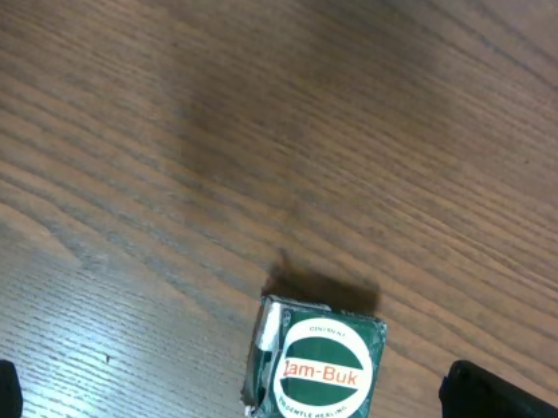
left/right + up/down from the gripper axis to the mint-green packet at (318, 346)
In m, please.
right by 0.046, down by 0.074
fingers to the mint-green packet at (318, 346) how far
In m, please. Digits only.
0.132
